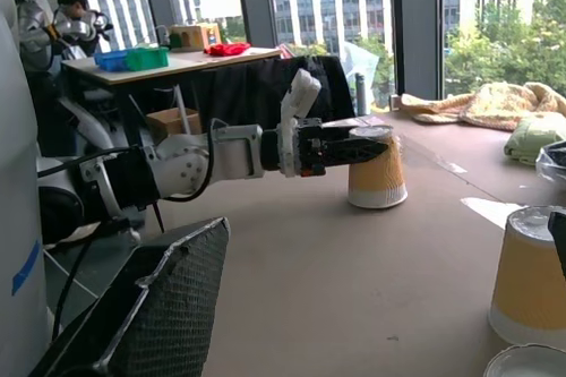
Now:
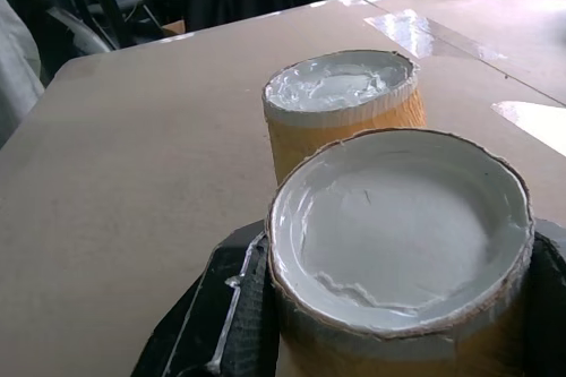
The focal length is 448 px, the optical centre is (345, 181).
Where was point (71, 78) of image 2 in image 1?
hidden
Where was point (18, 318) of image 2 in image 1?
[231, 300]
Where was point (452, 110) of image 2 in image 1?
[439, 201]
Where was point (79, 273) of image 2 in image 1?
[252, 281]
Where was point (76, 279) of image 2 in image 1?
[252, 283]
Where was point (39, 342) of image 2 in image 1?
[251, 308]
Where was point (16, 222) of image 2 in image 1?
hidden
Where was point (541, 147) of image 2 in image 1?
[488, 222]
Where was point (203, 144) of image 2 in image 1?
[291, 217]
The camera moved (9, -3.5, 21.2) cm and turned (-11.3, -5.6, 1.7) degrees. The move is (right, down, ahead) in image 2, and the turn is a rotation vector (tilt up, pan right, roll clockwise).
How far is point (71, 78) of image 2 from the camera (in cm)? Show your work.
In image 1: hidden, so can't triangulate
Estimated depth: about 51.7 cm
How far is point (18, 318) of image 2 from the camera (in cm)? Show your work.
In image 1: (231, 300)
Lens distortion: small
With the camera's turn undone = (231, 300) rotated by (11.3, 5.6, -1.7) degrees = (282, 210)
Disparity in x = 282 - 18 = 264 px
Pixels from centre = 282 - 345 = -63 px
Depth = (focal length * move right - pixels from centre * move ahead) / disparity = (448 * 9 - (-63) * 21.2) / 264 = (4032 - (-1335.6)) / 264 = 5367.6 / 264 = 20.3 cm
